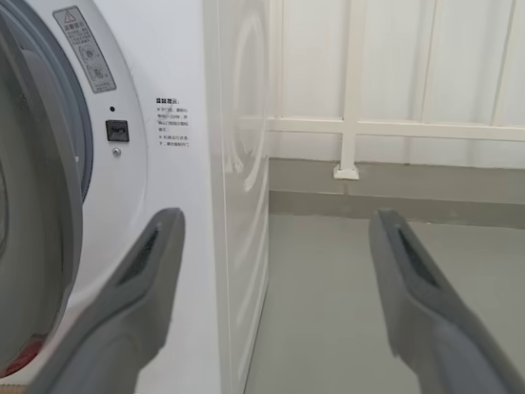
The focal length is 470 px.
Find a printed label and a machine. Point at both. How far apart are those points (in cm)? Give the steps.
Printed label: pixel (70, 19), depth ≈ 43.4 cm
Machine: pixel (2, 78), depth ≈ 32.1 cm
Offset across the image ≈ 7.1 cm
Depth offset = 43.4 − 32.1 = 11.3 cm
Distance = √(offset across the image² + depth offset²) = √(7.1² + 11.3²) = 13.3 cm
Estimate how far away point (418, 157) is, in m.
1.372
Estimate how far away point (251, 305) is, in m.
0.713
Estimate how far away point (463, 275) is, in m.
0.990
